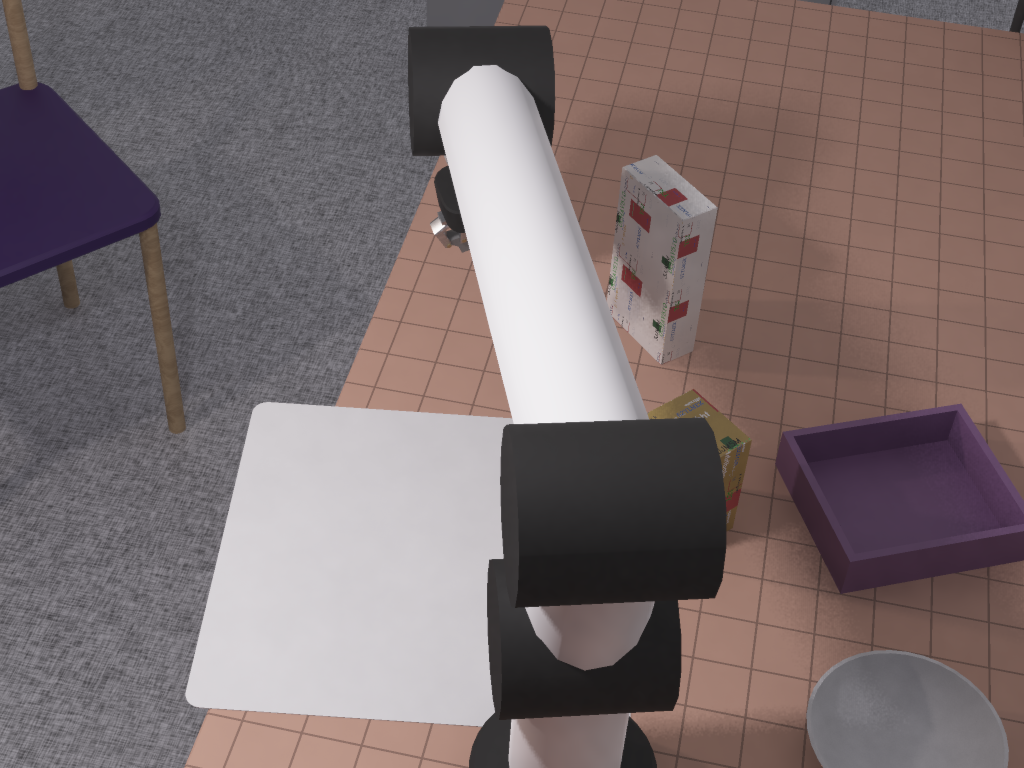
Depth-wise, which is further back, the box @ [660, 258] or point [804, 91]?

point [804, 91]

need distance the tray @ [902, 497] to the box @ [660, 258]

about 1.0 ft

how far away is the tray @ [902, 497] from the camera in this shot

about 4.6 ft

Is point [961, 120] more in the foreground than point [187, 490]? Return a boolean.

true

